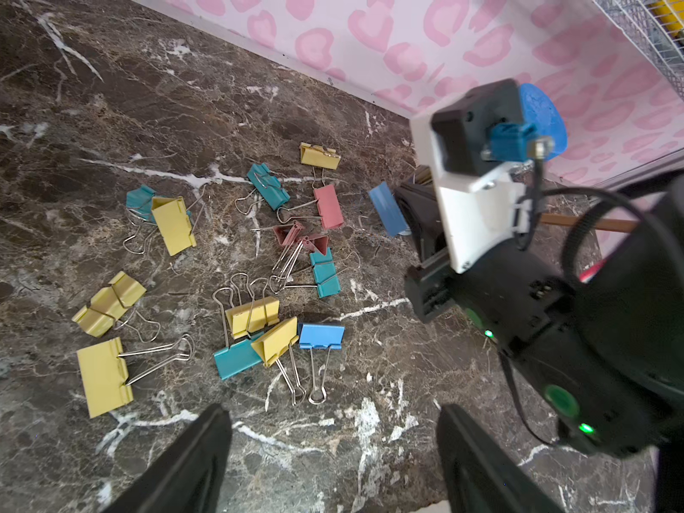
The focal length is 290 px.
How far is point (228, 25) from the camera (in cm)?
39.9
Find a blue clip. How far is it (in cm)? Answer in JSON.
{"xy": [264, 180], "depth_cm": 33.5}
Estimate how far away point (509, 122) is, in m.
0.132
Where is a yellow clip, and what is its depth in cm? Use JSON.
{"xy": [170, 216], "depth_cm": 25.7}
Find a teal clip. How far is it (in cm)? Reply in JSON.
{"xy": [236, 358], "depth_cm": 27.7}
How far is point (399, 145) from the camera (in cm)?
46.8
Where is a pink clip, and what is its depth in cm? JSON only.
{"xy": [330, 212], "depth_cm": 36.3}
